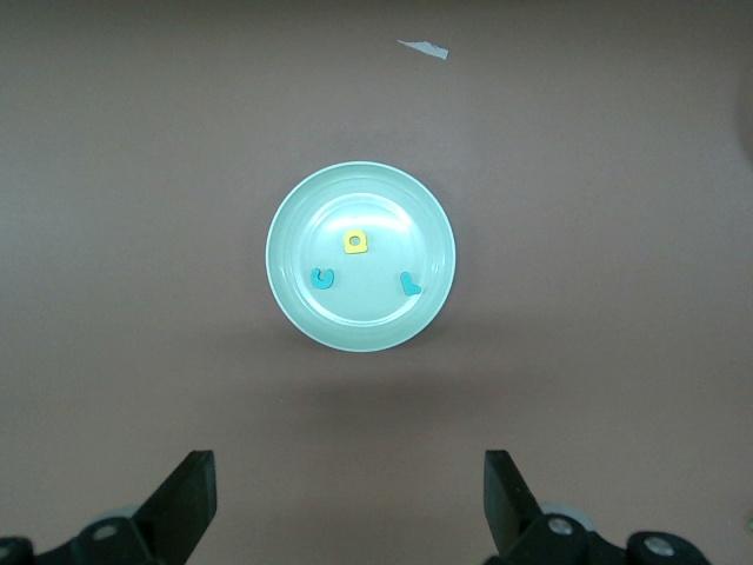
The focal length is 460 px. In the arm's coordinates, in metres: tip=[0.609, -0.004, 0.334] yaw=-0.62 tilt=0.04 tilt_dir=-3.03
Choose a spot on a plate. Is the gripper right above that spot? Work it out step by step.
Plate: at (361, 241)
Going straight down, the gripper lands at: (379, 310)
Error right in the image ≈ -0.016 m
Error up in the image ≈ 0.074 m
Image right, in the arm's axes = (cos(yaw), sin(yaw)) = (cos(-0.62), sin(-0.62)) = (0.814, -0.581)
Image up, in the arm's axes = (-sin(yaw), cos(yaw)) = (0.581, 0.814)
Move = error right · image right + error up · image up = -0.016 · (0.814, -0.581) + 0.074 · (0.581, 0.814) = (0.030, 0.070) m
Goal = tip + move = (0.609, -0.004) + (0.030, 0.070) = (0.639, 0.066) m
Length of the move = √(0.030² + 0.070²) = 0.076 m
Lined up (within 0.02 m)? 0.076 ≥ 0.02, so no
